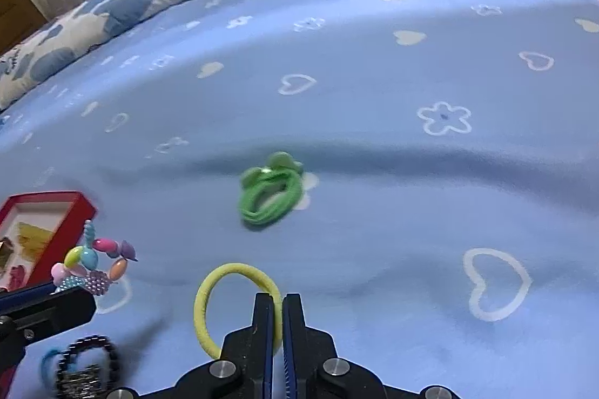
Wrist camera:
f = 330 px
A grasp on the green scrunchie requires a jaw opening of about 50 mm.
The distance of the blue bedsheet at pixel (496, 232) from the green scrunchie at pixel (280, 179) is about 139 mm.
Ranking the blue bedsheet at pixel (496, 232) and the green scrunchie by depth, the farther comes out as the green scrunchie.
